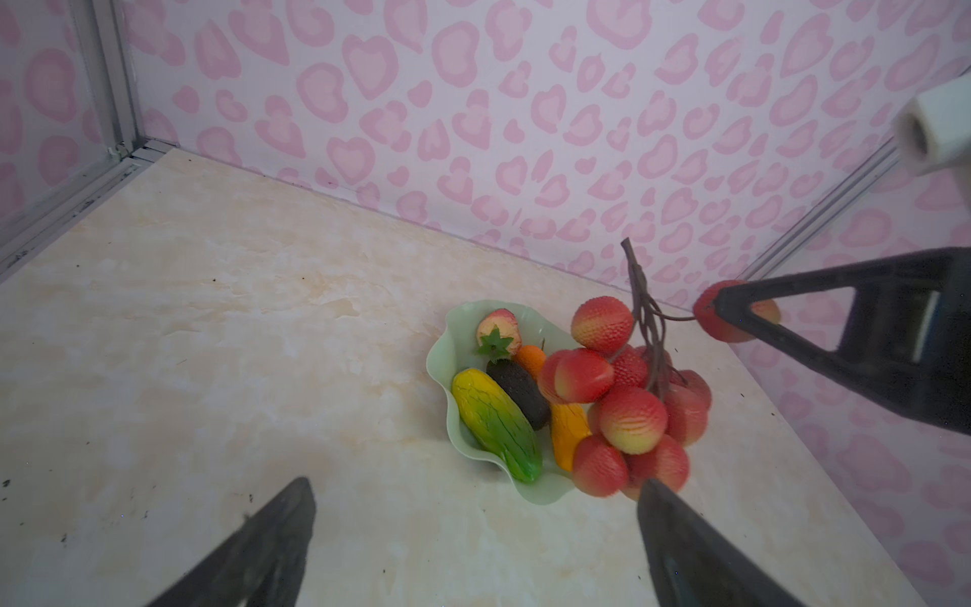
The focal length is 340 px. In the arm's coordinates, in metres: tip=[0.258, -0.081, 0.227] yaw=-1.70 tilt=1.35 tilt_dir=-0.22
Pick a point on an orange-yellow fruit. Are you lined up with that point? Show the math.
Orange-yellow fruit: at (632, 416)
Where the gripper would land if lowered straight down: below the picture
Gap right in the picture ~ 0.109 m
Gap up in the picture ~ 0.067 m
Picture right, in the arm's axes = (cos(yaw), sin(yaw)) = (cos(-1.70), sin(-1.70)) = (-0.129, -0.992)
Picture up, in the arm's axes = (-sin(yaw), cos(yaw)) = (0.992, -0.129)
Move = gap right * picture right + gap up * picture up = 0.109 * (-0.129, -0.992) + 0.067 * (0.992, -0.129) = (0.052, -0.117) m
Goal = tip + move = (0.258, -0.081) + (0.052, -0.117) = (0.310, -0.198) m
Length of the move = sqrt(0.052**2 + (-0.117)**2) = 0.128 m
Lined up (within 0.02 m)? 0.128 >= 0.02, so no
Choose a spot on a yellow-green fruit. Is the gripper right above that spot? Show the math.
Yellow-green fruit: at (493, 418)
Where the gripper would land if lowered straight down: below the picture
Gap right in the picture ~ 0.098 m
Gap up in the picture ~ 0.147 m
Picture right, in the arm's axes = (cos(yaw), sin(yaw)) = (cos(-1.70), sin(-1.70)) = (-0.129, -0.992)
Picture up, in the arm's axes = (-sin(yaw), cos(yaw)) = (0.992, -0.129)
Move = gap right * picture right + gap up * picture up = 0.098 * (-0.129, -0.992) + 0.147 * (0.992, -0.129) = (0.133, -0.116) m
Goal = tip + move = (0.258, -0.081) + (0.133, -0.116) = (0.391, -0.197) m
Length of the move = sqrt(0.133**2 + (-0.116)**2) = 0.176 m
Lined up (within 0.02 m)? 0.176 >= 0.02, so no
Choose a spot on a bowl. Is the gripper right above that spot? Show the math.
Bowl: at (453, 355)
Where the gripper would land if lowered straight down: below the picture
Gap right in the picture ~ 0.056 m
Gap up in the picture ~ 0.214 m
Picture right, in the arm's axes = (cos(yaw), sin(yaw)) = (cos(-1.70), sin(-1.70)) = (-0.129, -0.992)
Picture up, in the arm's axes = (-sin(yaw), cos(yaw)) = (0.992, -0.129)
Move = gap right * picture right + gap up * picture up = 0.056 * (-0.129, -0.992) + 0.214 * (0.992, -0.129) = (0.205, -0.083) m
Goal = tip + move = (0.258, -0.081) + (0.205, -0.083) = (0.463, -0.164) m
Length of the move = sqrt(0.205**2 + (-0.083)**2) = 0.221 m
Lined up (within 0.02 m)? 0.221 >= 0.02, so no
